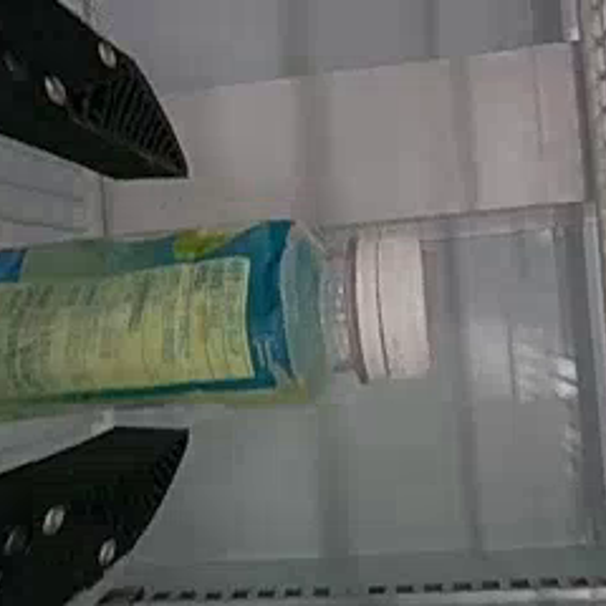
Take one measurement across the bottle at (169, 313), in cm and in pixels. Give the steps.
Physical span ~ 4.6 cm
Edges: (164, 234), (175, 401)
Span in the image = sqrt((175 - 164)**2 + (401 - 234)**2) = 167 px
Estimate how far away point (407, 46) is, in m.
0.307
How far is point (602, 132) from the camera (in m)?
0.273
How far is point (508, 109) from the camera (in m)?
0.286
